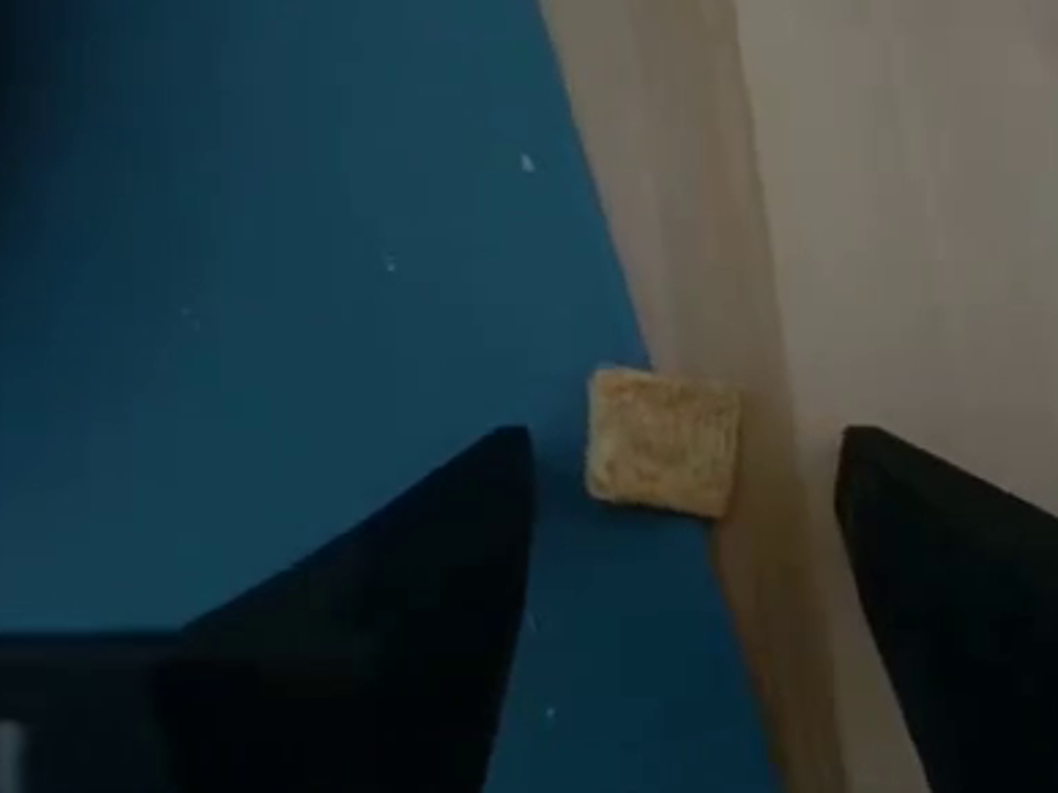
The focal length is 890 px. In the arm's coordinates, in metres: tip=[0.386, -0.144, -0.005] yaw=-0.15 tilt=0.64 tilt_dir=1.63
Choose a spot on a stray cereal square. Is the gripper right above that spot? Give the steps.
Stray cereal square: at (660, 436)
Spot straight below the gripper: (703, 478)
Offset right in the picture ≈ -0.005 m
Offset up in the picture ≈ 0.004 m
Picture right, in the arm's axes = (cos(yaw), sin(yaw)) = (cos(-0.15), sin(-0.15)) = (0.989, -0.149)
Picture up, in the arm's axes = (-sin(yaw), cos(yaw)) = (0.149, 0.989)
Move = offset right · picture right + offset up · picture up = -0.005 · (0.989, -0.149) + 0.004 · (0.149, 0.989) = (-0.004, 0.005) m
New position = tip + move = (0.386, -0.144) + (-0.004, 0.005) = (0.382, -0.139) m
Distance to move = √((-0.004)² + 0.005²) = 0.006 m
Lined up (within 0.02 m)? 0.006 < 0.02, so yes
